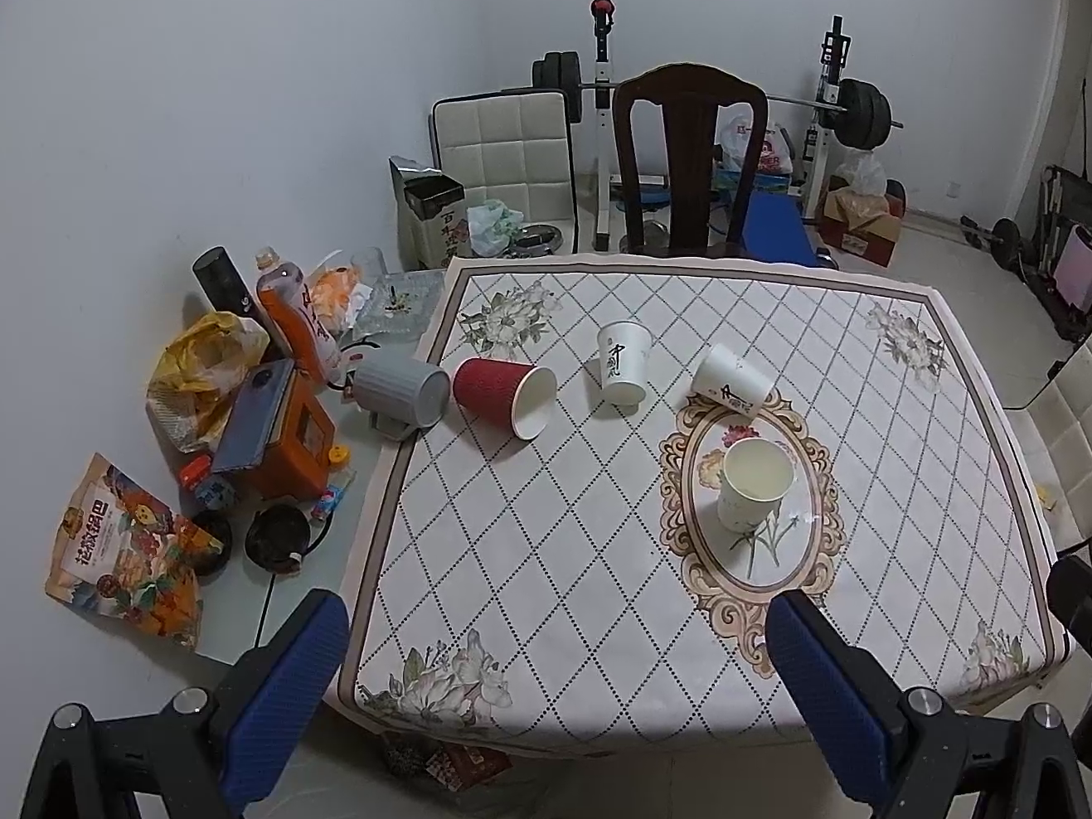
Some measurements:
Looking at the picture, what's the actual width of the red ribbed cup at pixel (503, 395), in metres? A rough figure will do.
I'd put it at 0.08 m.
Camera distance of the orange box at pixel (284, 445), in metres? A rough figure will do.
Close to 0.50 m.
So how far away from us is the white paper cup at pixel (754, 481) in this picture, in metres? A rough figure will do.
About 0.46 m.
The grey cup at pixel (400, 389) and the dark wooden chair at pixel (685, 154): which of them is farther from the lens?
Farther: the dark wooden chair
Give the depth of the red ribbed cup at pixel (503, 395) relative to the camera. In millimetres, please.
Its depth is about 556 mm.
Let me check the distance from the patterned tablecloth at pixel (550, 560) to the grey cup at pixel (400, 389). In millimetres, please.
approx 262 mm
